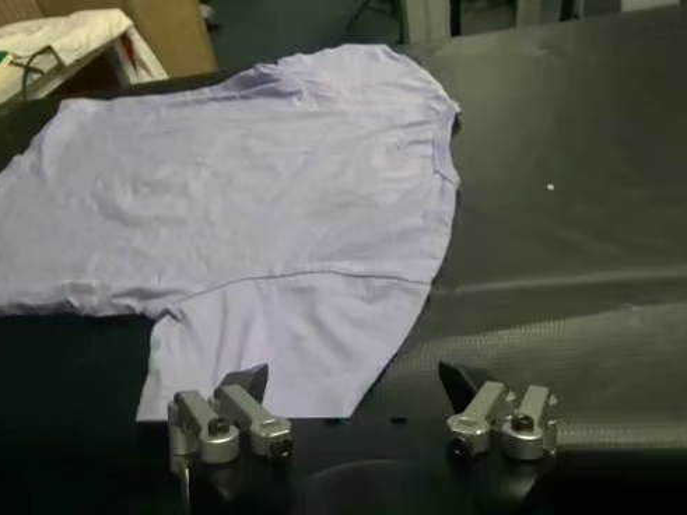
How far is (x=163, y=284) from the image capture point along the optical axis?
35.3 cm

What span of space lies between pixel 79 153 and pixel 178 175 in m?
0.19

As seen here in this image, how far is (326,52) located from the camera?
0.66 m

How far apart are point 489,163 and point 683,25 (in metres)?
0.34

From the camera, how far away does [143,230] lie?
1.384 feet

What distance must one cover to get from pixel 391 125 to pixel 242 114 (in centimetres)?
19.9

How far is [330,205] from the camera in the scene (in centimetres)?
40.3

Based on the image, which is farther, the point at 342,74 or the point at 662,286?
the point at 342,74

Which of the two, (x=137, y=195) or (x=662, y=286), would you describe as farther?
(x=137, y=195)

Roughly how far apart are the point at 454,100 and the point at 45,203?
46.3 centimetres

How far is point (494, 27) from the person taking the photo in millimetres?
2784

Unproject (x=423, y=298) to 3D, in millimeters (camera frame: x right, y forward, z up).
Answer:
(54, 312, -28)

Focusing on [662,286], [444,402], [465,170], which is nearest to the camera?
[444,402]

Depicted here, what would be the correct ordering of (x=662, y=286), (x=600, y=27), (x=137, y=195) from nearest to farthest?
(x=662, y=286) < (x=137, y=195) < (x=600, y=27)

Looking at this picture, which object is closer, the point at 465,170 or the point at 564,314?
the point at 564,314

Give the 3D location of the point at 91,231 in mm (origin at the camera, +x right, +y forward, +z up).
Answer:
(-242, 433, 25)

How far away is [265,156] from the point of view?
0.49m

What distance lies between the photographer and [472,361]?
0.27 metres

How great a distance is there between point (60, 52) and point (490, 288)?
110.4cm

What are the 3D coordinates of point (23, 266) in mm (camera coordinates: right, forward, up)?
(-291, 406, -8)

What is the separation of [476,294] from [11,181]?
22.22 inches

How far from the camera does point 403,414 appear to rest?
0.26m

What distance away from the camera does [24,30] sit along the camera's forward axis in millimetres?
1164
